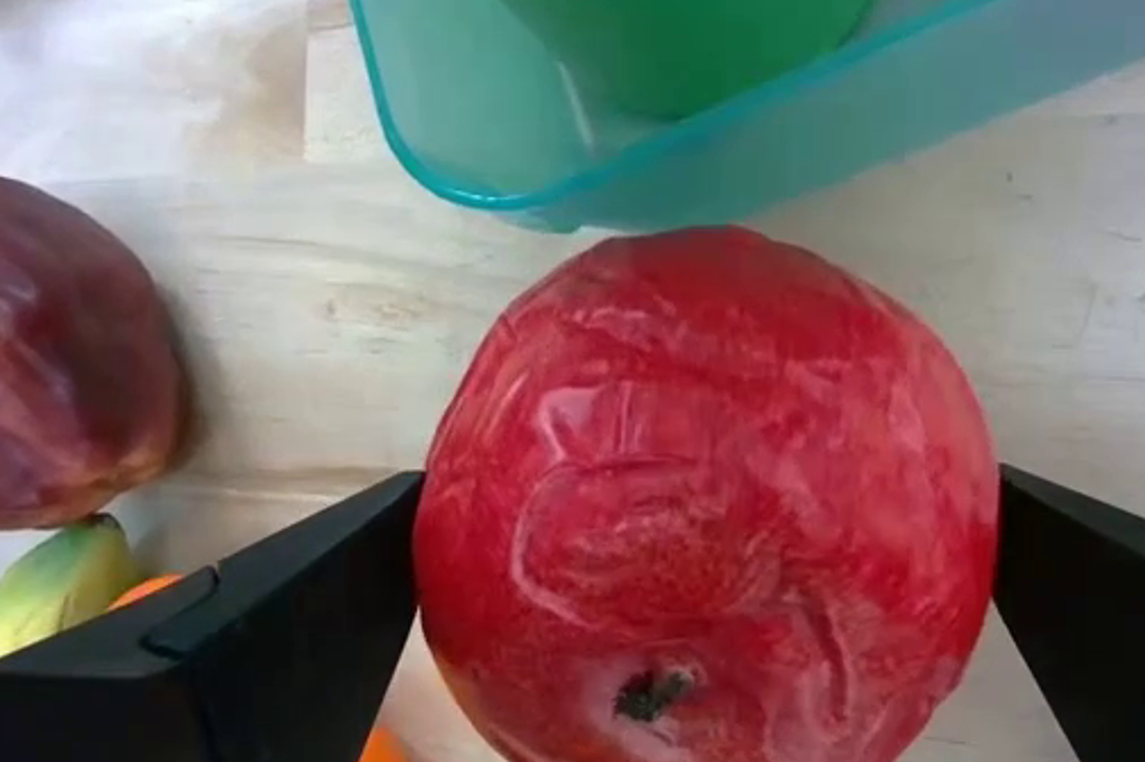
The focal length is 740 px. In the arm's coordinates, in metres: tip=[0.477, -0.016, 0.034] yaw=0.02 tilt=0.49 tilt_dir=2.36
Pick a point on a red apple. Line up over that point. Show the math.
Red apple: pixel (706, 522)
Going straight down, the gripper lands at: (720, 512)
Offset right in the image ≈ 0.008 m
Offset up in the image ≈ 0.006 m
Image right, in the arm's axes = (cos(yaw), sin(yaw)) = (cos(0.02), sin(0.02)) = (1.000, 0.020)
Image up, in the arm's axes = (-sin(yaw), cos(yaw)) = (-0.020, 1.000)
Move = offset right * image right + offset up * image up = 0.008 * (1.000, 0.020) + 0.006 * (-0.020, 1.000) = (0.008, 0.006) m
Target = tip + move = (0.477, -0.016) + (0.008, 0.006) = (0.485, -0.010) m
Length of the move = sqrt(0.008^2 + 0.006^2) = 0.010 m
Already lined up (within 0.02 m)? 0.010 < 0.02, so yes
